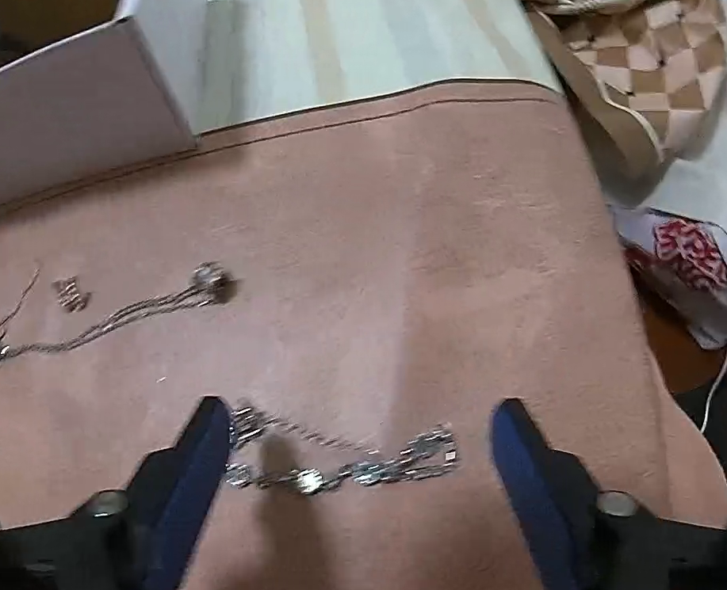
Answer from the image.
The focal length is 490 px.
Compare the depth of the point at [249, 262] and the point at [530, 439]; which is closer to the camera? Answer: Weighing the point at [249, 262] against the point at [530, 439] for camera distance, the nearer is the point at [530, 439].
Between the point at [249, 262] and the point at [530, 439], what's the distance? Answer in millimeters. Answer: Between the point at [249, 262] and the point at [530, 439], the distance is 109 mm.
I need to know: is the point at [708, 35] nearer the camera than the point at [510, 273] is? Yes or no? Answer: no
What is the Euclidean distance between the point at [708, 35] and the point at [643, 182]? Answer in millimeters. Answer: As the crow flies, the point at [708, 35] to the point at [643, 182] is 220 mm.
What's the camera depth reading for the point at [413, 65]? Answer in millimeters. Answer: Along the camera's viewing axis, the point at [413, 65] is 194 mm out.
